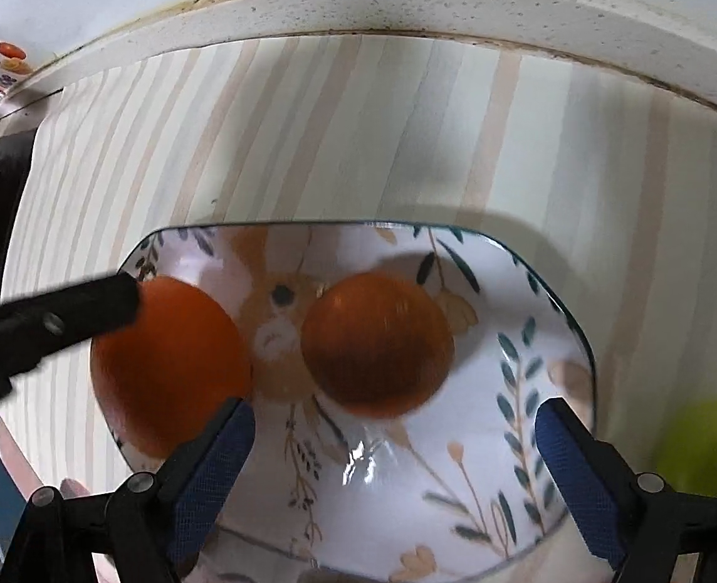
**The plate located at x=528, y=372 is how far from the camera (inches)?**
Around 5.6 in.

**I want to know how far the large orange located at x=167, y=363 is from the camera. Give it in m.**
Around 0.134 m.

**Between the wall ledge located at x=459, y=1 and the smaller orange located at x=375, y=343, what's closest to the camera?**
The smaller orange.

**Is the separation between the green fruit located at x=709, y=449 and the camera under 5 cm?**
No.

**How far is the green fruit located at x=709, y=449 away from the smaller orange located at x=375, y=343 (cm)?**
Around 17.5 cm.

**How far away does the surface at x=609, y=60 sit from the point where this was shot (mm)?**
Around 146 mm.

